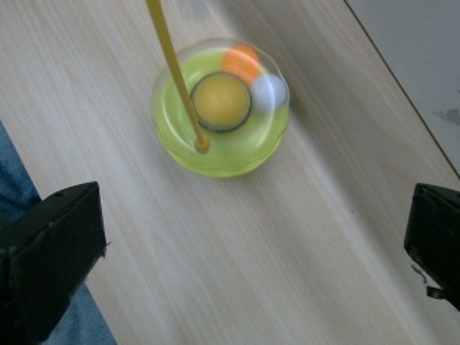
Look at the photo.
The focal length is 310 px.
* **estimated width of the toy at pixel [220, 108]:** 34 mm.
